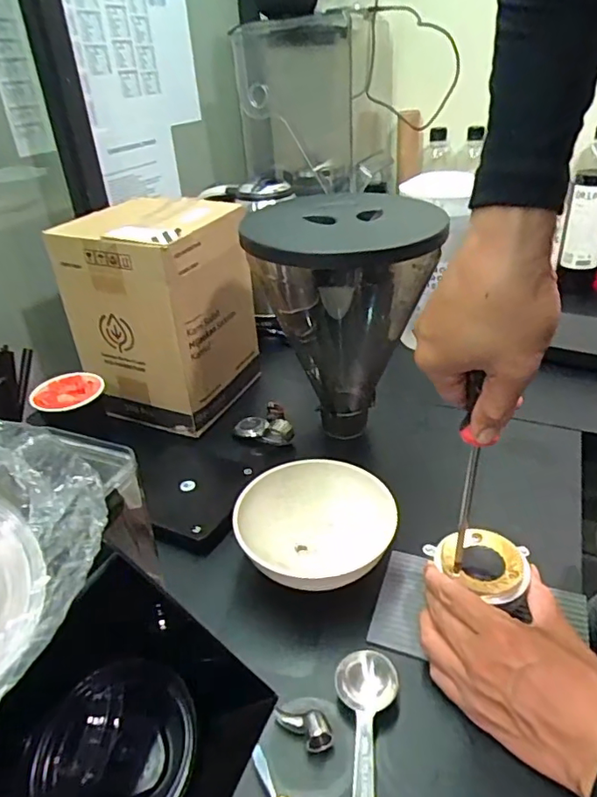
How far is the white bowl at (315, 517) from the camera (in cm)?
50.2
